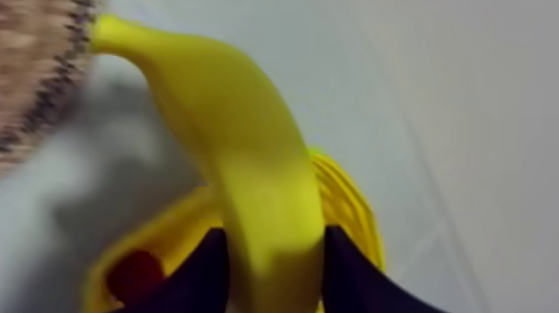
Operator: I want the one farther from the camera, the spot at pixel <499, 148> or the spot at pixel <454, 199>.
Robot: the spot at pixel <454, 199>
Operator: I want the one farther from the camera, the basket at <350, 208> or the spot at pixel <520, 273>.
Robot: the spot at pixel <520, 273>
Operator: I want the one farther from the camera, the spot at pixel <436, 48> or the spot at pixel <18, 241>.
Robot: the spot at pixel <436, 48>
